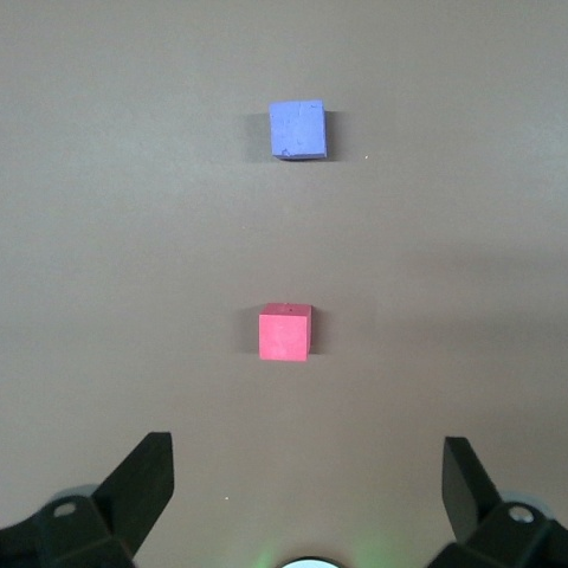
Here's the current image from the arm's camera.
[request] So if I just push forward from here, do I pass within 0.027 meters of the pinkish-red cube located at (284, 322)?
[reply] no
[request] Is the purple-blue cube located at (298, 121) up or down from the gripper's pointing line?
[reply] up
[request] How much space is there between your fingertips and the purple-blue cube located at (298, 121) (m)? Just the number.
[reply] 0.435
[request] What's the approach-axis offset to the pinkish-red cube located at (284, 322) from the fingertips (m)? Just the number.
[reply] 0.401
